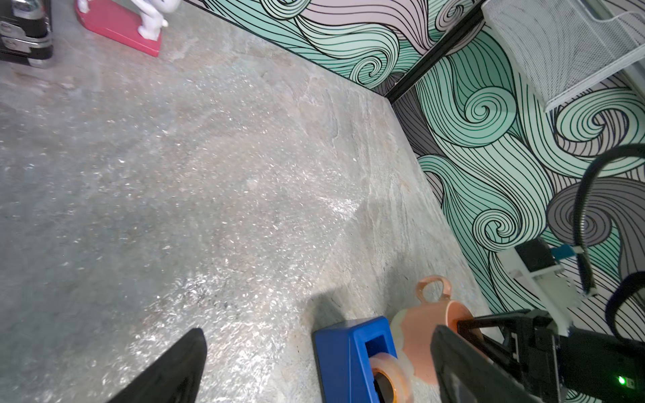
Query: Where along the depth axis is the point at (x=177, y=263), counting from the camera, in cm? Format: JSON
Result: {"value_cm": 20.8}
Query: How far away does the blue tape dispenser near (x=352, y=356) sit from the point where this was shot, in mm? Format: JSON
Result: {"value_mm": 213}
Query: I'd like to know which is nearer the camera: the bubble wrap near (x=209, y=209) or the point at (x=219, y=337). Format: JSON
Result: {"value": "point at (x=219, y=337)"}
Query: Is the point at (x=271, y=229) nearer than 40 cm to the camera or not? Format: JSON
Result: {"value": true}
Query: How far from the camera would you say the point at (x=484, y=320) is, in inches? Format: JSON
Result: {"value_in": 11.1}
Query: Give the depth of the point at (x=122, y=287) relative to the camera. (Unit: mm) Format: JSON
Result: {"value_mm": 179}
